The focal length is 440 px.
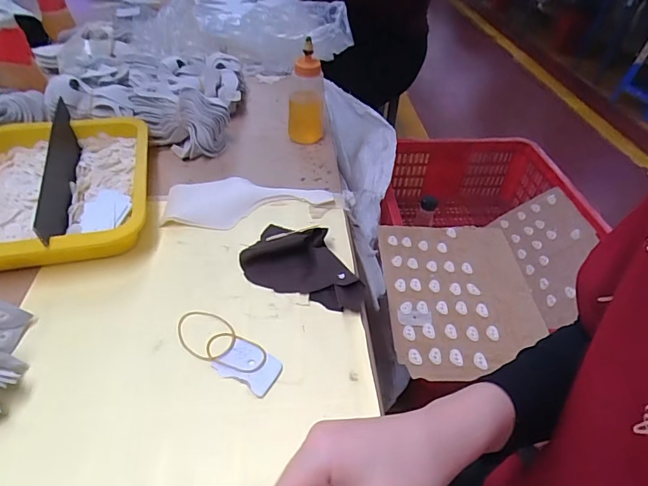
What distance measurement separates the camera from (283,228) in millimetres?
501

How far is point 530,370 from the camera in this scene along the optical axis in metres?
0.349

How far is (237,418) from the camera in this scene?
338 millimetres

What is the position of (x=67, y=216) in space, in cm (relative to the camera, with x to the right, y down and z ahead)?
(-27.7, -2.9, 47.3)

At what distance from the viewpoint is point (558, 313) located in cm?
83.7

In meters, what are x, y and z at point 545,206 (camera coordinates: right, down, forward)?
(0.494, -0.082, 0.974)

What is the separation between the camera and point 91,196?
488 mm

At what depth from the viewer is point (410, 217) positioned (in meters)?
1.199

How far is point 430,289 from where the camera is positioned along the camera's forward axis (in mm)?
718

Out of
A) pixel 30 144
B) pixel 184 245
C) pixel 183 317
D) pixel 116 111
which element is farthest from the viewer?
pixel 116 111

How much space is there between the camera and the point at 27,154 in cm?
55.1

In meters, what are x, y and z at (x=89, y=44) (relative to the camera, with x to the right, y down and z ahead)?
(-0.427, -0.362, 0.796)

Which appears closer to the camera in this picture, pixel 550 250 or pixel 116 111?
pixel 116 111

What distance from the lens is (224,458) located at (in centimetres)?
31.5

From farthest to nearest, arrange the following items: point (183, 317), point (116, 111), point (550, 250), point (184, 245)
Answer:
point (550, 250)
point (116, 111)
point (184, 245)
point (183, 317)

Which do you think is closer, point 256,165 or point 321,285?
point 321,285

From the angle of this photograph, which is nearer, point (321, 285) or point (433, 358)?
point (321, 285)

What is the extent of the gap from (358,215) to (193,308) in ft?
1.592

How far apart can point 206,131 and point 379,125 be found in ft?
1.338

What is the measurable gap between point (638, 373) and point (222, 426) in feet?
0.907

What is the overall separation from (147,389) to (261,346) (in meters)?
0.097

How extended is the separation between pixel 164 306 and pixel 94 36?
25.75 inches

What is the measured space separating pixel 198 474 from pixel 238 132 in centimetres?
48.0
